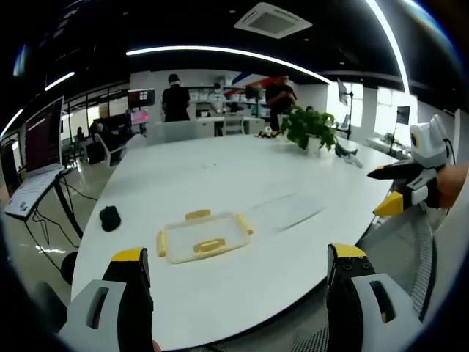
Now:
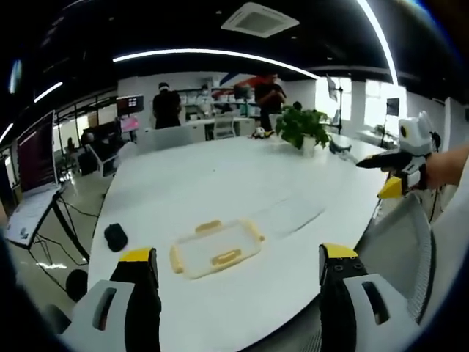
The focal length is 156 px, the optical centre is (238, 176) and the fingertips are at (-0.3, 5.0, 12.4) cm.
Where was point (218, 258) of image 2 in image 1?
[201, 245]
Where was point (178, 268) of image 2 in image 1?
[162, 251]
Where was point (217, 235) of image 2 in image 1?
[204, 225]
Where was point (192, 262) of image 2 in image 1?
[176, 247]
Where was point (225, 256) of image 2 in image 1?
[207, 244]
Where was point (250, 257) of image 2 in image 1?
[238, 249]
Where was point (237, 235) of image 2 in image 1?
[225, 226]
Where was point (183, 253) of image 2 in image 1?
[168, 238]
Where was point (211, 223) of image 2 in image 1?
[200, 211]
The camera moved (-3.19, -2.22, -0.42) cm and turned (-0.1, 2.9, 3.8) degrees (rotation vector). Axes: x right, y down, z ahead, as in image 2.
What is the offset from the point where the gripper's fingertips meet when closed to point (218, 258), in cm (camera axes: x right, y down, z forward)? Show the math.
In image 1: (201, 245)
Lens distortion: small
Corrected for the turn = (201, 245) rotated by (0.1, -2.9, -3.8) degrees = (197, 248)
Disparity in x = 197 - 218 = -21 px
Pixels from centre = 197 - 238 = -41 px
Depth = (focal length * move right - pixels from centre * move ahead) / disparity = (156 * (-3.19) - (-41) * (-0.42)) / (-21) = (-497.64 - 17.22) / (-21) = -514.86 / (-21) = 24.5 cm
Right of the camera ≈ -3.5 cm
Down from the camera ≈ 14.3 cm
Offset = (right, down, depth) - fingertips = (-3.5, 14.3, 24.5) - (-0.3, 5.0, 12.4) = (-3.2, 9.3, 12.1) cm
Would the fingertips close on that exact spot? no
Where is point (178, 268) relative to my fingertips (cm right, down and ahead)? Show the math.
In image 1: (162, 251)
Lens distortion: large, but it has little effect on this depth
Corrected for the turn = (162, 251) rotated by (0.1, -2.9, -3.8) degrees = (157, 258)
Disparity in x = 157 - 178 = -21 px
Pixels from centre = 157 - 238 = -81 px
Depth = (focal length * move right - pixels from centre * move ahead) / disparity = (156 * (-3.19) - (-81) * (-0.42)) / (-21) = (-497.64 - 34.02) / (-21) = -531.66 / (-21) = 25.3 cm
Right of the camera ≈ -11.9 cm
Down from the camera ≈ 18.0 cm
Offset = (right, down, depth) - fingertips = (-11.9, 18.0, 25.3) - (-0.3, 5.0, 12.4) = (-11.6, 13.0, 12.9) cm
Would the fingertips close on that exact spot? no
